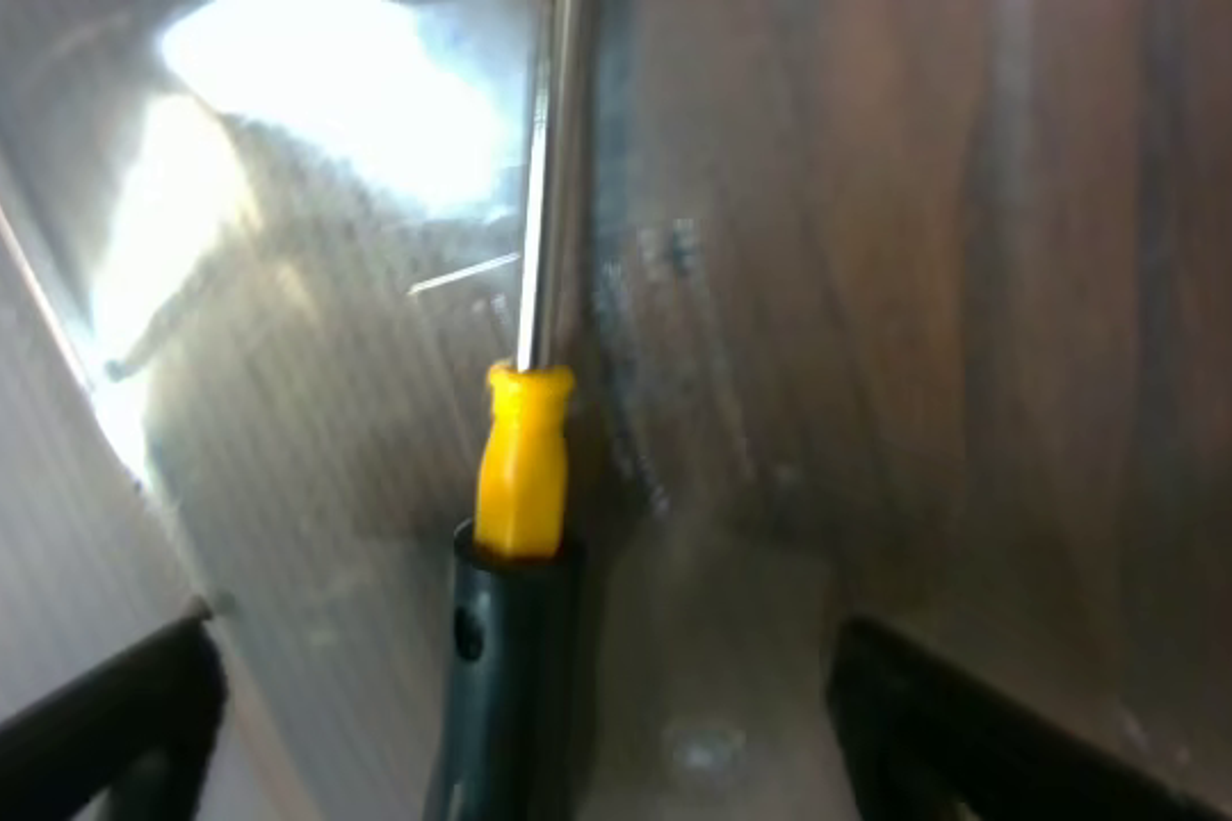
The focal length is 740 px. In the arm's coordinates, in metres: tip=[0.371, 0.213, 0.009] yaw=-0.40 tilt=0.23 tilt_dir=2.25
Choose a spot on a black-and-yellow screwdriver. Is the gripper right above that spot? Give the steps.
Black-and-yellow screwdriver: at (505, 778)
Where the gripper would land: (526, 654)
Error right in the picture ≈ -0.003 m
Error up in the picture ≈ -0.020 m
Picture right, in the arm's axes = (cos(yaw), sin(yaw)) = (cos(-0.40), sin(-0.40)) = (0.921, -0.389)
Picture up, in the arm's axes = (-sin(yaw), cos(yaw)) = (0.389, 0.921)
Move = error right × picture right + error up × picture up = -0.003 × (0.921, -0.389) + (-0.020) × (0.389, 0.921) = (-0.011, -0.017) m
Goal = tip + move = (0.371, 0.213) + (-0.011, -0.017) = (0.360, 0.196) m
Distance to move = √((-0.011)² + (-0.017)²) = 0.02025 m
Lined up (within 0.02 m)? 0.02025 ≥ 0.02, so no
